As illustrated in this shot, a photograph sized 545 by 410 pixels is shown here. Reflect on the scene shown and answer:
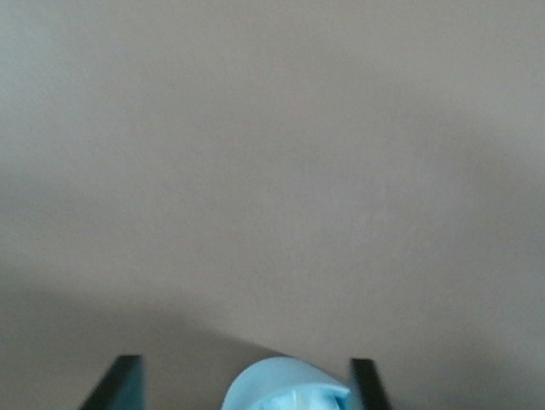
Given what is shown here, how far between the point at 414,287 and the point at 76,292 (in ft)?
0.555

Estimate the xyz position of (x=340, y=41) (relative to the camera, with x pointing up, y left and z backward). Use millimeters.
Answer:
(85, -36, -272)

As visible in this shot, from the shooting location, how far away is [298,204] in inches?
10.52

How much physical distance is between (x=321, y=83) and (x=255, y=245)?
0.089m

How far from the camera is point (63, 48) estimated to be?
0.836ft

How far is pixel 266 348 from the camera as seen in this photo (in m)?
0.264

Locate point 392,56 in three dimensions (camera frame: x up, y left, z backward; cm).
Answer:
(7.8, -6.3, -27.5)

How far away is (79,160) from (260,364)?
13.2cm

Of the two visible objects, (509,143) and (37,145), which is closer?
(37,145)

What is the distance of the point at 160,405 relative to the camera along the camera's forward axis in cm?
25.7

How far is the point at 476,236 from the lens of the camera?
0.912ft

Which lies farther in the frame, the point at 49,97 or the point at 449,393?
the point at 449,393

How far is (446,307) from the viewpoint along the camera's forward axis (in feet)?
0.902

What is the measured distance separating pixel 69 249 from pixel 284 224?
0.344 ft

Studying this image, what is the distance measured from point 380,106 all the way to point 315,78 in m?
0.037

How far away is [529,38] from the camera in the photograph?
0.931 ft

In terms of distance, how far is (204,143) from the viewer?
26.2 cm

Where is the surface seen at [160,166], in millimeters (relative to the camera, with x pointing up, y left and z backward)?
(19, 55, -259)

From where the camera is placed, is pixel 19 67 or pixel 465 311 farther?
pixel 465 311

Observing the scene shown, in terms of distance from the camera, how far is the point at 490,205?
0.916 ft

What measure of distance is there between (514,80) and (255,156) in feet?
0.484
